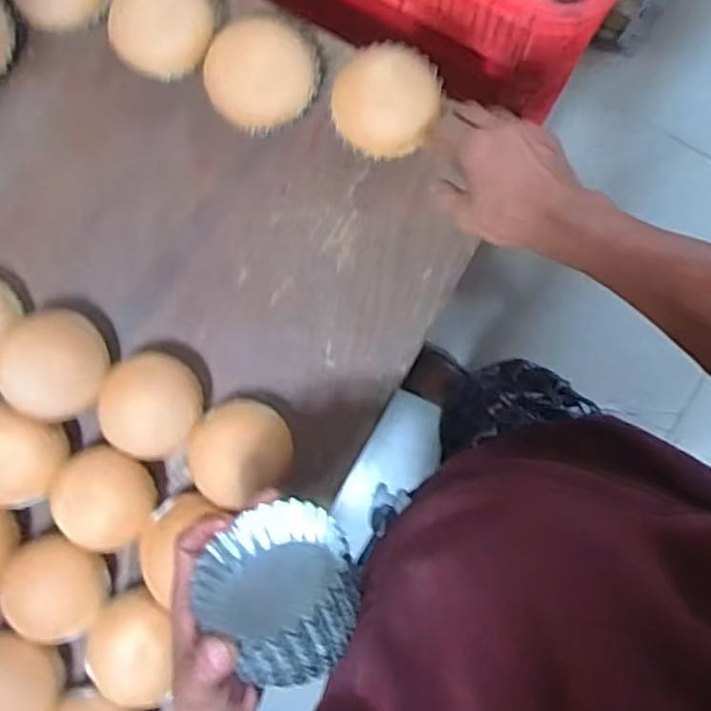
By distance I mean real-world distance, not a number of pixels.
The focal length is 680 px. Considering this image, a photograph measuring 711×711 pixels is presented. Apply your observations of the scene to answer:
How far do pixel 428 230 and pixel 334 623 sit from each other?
0.354 m

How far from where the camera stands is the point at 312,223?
2.074ft

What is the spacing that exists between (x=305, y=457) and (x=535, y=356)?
75.4 centimetres

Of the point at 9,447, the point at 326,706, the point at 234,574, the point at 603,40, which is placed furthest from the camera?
the point at 603,40

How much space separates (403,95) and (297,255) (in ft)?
0.553

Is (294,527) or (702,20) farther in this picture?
(702,20)

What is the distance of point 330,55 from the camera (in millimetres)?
635

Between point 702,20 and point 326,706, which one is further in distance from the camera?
point 702,20

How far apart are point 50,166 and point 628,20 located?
1042mm

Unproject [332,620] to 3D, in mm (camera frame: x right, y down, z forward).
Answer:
(-14, 163, 419)

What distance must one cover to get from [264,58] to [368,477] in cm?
78.7

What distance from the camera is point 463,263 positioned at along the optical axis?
62.4cm

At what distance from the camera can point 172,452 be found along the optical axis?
62.9 centimetres

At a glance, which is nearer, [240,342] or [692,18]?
[240,342]

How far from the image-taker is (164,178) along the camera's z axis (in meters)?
0.638

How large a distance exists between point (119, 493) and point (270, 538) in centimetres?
20.4

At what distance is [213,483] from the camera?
606mm

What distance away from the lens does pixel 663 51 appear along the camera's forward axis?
4.118 feet

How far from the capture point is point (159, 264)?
643 millimetres

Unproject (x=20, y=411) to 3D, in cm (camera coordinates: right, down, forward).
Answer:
(-29.5, 4.9, 60.1)

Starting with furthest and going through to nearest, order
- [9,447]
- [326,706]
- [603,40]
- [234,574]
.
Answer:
[603,40] → [9,447] → [234,574] → [326,706]

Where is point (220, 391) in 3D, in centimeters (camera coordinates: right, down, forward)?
(-12.6, 3.3, 63.6)

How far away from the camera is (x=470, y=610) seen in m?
0.332
